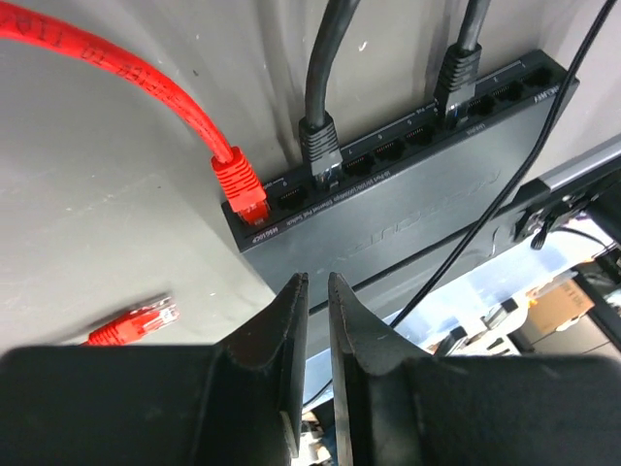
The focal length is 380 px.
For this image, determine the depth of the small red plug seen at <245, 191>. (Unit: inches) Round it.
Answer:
Close to 5 inches.
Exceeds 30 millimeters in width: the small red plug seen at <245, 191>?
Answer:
no
